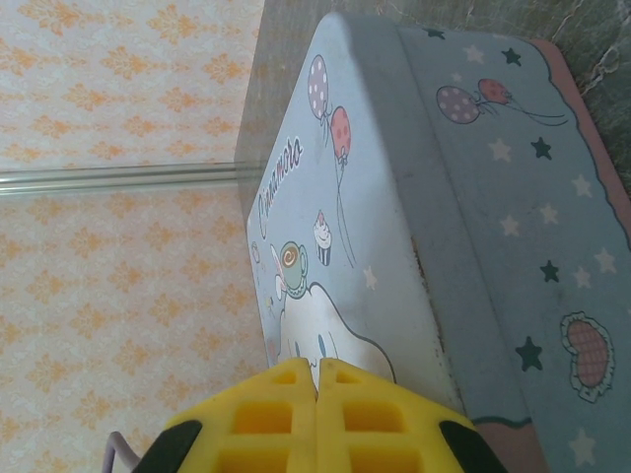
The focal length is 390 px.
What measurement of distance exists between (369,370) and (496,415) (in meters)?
0.035

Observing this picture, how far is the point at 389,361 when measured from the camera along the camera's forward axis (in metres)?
0.089

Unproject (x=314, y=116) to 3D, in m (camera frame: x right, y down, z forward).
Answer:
(-0.002, -0.034, 0.114)

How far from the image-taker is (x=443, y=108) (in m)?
0.093

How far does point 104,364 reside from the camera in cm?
64.0

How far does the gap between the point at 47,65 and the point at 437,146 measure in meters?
0.564

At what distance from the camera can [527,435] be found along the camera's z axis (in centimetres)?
7.2

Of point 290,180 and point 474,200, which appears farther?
point 290,180

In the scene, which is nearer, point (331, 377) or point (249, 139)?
point (331, 377)

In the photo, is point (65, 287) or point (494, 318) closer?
point (494, 318)

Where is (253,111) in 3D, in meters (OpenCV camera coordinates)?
(-0.092, -0.171, 0.540)

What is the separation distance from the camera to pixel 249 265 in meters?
0.765

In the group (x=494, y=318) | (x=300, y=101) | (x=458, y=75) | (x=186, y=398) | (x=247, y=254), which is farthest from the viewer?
(x=247, y=254)

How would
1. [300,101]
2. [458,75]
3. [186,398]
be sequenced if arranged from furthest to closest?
[186,398] → [300,101] → [458,75]

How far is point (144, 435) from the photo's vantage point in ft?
2.046

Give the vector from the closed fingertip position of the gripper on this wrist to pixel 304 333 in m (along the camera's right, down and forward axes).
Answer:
(-0.006, 0.003, 0.053)

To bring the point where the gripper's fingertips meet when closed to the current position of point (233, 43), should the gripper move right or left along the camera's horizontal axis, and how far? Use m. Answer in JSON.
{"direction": "left", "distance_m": 0.113}

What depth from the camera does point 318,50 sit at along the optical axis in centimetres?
10.5

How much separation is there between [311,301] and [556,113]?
3.67 inches

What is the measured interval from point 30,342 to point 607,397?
0.768m

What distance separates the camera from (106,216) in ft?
2.352

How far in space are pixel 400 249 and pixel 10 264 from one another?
2.571 ft

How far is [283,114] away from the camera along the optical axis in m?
0.404

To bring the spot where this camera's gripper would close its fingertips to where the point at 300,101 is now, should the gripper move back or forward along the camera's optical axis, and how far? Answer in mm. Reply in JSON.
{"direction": "forward", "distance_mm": 29}

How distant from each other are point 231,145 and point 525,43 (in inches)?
26.31

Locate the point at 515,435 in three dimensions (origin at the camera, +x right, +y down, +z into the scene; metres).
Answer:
(0.037, 0.038, 0.071)

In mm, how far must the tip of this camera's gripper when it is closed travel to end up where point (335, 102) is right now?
69
